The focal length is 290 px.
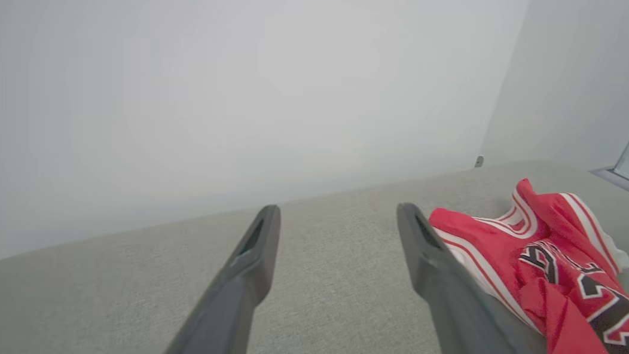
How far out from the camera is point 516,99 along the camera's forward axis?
0.784m

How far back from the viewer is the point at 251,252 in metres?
0.087

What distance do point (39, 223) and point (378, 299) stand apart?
1.792ft

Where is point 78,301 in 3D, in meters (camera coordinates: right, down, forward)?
(-0.237, 0.125, 0.312)

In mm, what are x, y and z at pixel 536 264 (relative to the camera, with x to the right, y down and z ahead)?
(217, 86, 270)

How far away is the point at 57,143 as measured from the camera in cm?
44.9

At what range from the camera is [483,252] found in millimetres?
292

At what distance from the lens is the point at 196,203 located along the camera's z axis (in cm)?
56.4

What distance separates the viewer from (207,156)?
529 millimetres

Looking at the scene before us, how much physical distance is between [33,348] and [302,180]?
0.437 m

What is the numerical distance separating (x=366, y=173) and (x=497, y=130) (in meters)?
0.464

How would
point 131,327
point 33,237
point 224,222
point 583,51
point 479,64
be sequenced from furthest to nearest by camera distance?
point 583,51
point 479,64
point 33,237
point 224,222
point 131,327

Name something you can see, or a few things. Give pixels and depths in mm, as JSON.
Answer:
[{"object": "garment", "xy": [562, 271], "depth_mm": 247}]

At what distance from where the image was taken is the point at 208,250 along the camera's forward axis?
36.6 cm

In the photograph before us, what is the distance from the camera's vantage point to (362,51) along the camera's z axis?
520 millimetres

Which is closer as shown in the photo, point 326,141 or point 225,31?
point 225,31

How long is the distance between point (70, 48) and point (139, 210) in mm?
266

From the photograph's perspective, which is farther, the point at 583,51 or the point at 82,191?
the point at 583,51
